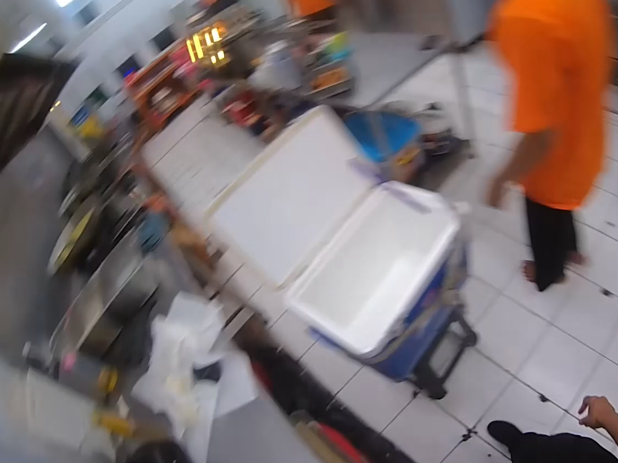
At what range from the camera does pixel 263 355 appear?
1613 millimetres

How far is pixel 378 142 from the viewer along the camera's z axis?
1523 mm

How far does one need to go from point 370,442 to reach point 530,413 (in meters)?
0.651

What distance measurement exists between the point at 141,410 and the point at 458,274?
106.2 centimetres

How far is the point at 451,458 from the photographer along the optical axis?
40.97 inches

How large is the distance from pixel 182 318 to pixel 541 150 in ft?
3.547

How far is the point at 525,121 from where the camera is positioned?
55.2 cm

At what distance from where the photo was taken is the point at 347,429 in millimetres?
1188

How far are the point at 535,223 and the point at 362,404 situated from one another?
1.084 metres

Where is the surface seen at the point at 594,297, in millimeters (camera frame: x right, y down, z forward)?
(1223, 294, 1054)

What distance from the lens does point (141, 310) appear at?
1.161m

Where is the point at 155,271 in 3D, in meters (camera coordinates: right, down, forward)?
(-0.629, 0.155, 1.262)

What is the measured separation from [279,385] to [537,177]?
1344 millimetres

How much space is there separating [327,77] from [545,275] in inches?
52.70

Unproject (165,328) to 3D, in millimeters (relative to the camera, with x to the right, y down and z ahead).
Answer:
(-457, 292, 951)

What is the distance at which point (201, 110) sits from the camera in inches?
172.41

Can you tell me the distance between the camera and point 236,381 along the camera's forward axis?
79.4cm

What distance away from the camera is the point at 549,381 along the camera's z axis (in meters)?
0.993
